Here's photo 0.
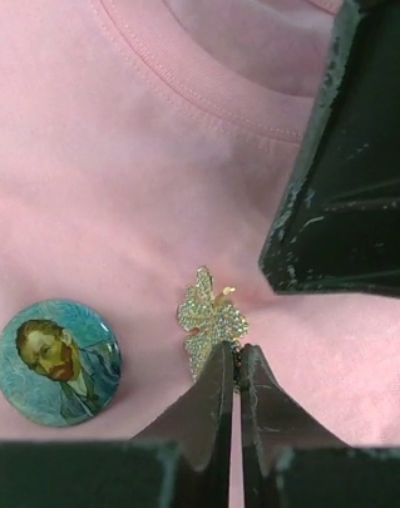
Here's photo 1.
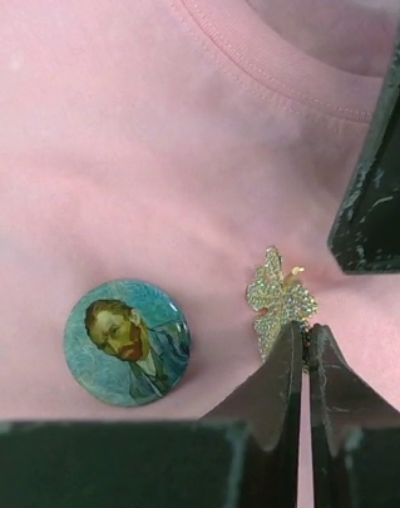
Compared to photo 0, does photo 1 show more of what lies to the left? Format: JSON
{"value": "yes"}
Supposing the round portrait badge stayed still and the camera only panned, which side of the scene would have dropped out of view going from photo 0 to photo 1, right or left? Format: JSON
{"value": "right"}
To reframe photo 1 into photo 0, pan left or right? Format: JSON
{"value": "right"}
